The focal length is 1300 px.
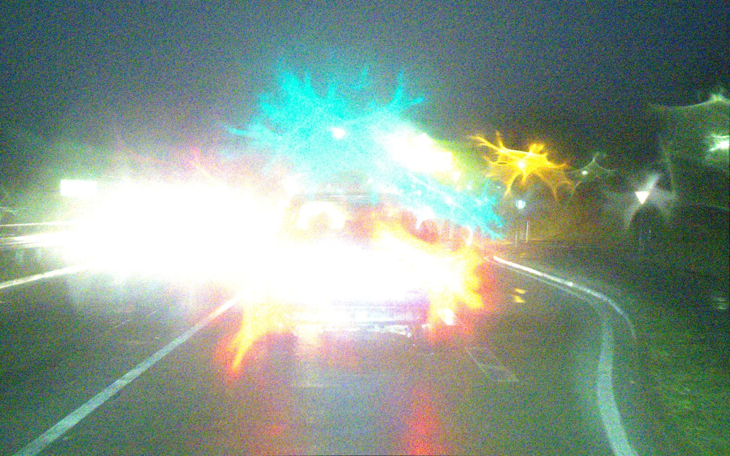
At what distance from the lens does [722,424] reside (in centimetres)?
884

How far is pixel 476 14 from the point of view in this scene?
62.0 metres

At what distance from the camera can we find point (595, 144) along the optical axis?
5331 centimetres

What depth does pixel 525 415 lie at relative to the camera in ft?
32.7

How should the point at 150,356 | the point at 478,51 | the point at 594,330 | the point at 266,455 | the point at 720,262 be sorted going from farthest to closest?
the point at 478,51 > the point at 720,262 > the point at 594,330 > the point at 150,356 > the point at 266,455

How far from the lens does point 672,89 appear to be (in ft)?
173

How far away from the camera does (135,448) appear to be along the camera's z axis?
8.38 metres

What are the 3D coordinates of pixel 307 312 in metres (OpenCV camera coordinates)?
(-0.53, 0.86, 12.59)

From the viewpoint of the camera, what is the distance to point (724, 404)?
9.79 meters

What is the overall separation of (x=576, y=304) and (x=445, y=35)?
4148 cm

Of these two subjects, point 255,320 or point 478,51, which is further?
point 478,51

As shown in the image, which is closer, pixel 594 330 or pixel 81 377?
pixel 81 377

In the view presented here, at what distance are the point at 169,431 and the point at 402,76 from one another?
54.5 metres

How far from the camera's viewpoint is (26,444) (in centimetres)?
807

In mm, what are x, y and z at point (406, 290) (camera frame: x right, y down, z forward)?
(424, 649, 12599)

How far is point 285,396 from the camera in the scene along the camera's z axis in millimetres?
10640

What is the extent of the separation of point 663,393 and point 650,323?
6987 millimetres

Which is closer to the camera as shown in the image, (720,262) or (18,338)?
(18,338)

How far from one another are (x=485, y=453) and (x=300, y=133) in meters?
4.98

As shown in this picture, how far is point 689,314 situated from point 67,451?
12.1 meters

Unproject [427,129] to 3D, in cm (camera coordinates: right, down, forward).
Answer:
(315, -452, 6285)

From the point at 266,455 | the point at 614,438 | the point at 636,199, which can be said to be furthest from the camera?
the point at 636,199

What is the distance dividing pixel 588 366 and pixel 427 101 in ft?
164
